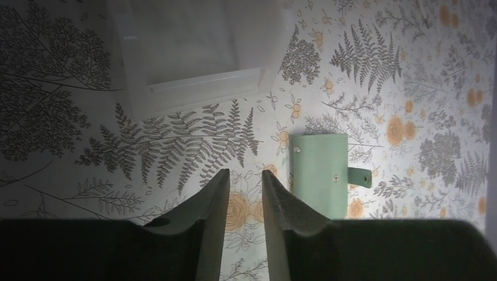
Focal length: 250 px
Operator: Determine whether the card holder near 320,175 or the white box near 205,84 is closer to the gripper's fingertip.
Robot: the white box
